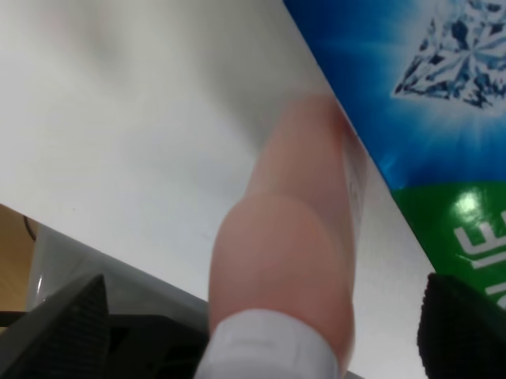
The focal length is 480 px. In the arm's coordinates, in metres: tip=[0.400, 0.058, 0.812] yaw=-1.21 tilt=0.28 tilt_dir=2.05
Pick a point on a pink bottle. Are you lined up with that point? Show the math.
Pink bottle: at (292, 237)
Where the gripper would land: (308, 190)
Gap right in the picture ≈ 0.007 m (measured parallel to the ground, though from here the point appears left of the landing spot)
Gap up in the picture ≈ 0.027 m (measured parallel to the ground, though from here the point appears below the landing spot)
Picture right, in the arm's axes = (cos(yaw), sin(yaw)) = (cos(-1.21), sin(-1.21)) = (0.353, -0.936)
Picture up, in the arm's axes = (-sin(yaw), cos(yaw)) = (0.936, 0.353)
Move = gap right * picture right + gap up * picture up = 0.007 * (0.353, -0.936) + 0.027 * (0.936, 0.353) = (0.028, 0.003) m
Target = tip + move = (0.400, 0.058) + (0.028, 0.003) = (0.428, 0.061) m
Distance to move = sqrt(0.028^2 + 0.003^2) = 0.028 m
Lined up (within 0.02 m)? 0.028 >= 0.02, so no
